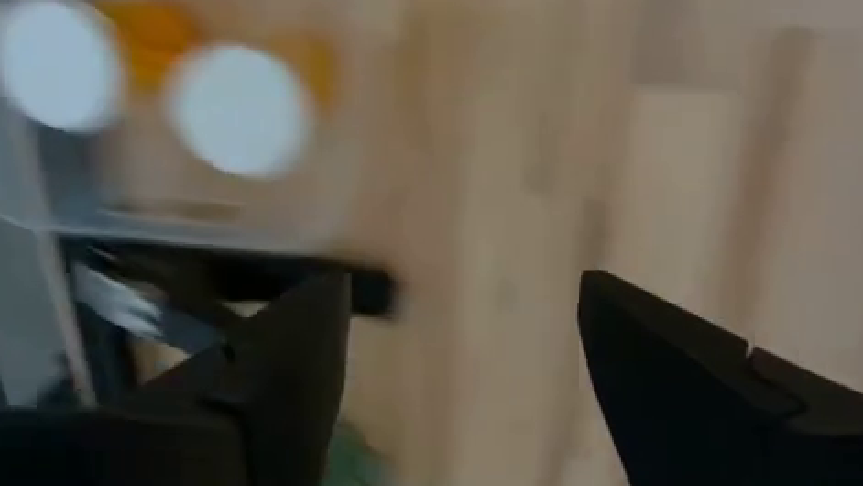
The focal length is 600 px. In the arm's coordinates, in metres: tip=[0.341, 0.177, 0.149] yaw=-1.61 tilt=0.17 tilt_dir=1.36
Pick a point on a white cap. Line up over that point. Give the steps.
White cap: at (54, 54)
Going straight down, the gripper lands at: (508, 132)
Gap right in the image ≈ -0.138 m
Gap up in the image ≈ 0.038 m
Image right, in the arm's axes = (cos(yaw), sin(yaw)) = (cos(-1.61), sin(-1.61)) = (-0.039, -0.999)
Image up, in the arm's axes = (-sin(yaw), cos(yaw)) = (0.999, -0.039)
Move = gap right × image right + gap up × image up = -0.138 × (-0.039, -0.999) + 0.038 × (0.999, -0.039) = (0.043, 0.136) m
New position = tip + move = (0.341, 0.177) + (0.043, 0.136) = (0.384, 0.313) m
Length of the move = √(0.043² + 0.136²) = 0.143 m
Lined up before the move (within 0.02 m)? 0.143 ≥ 0.02, so no
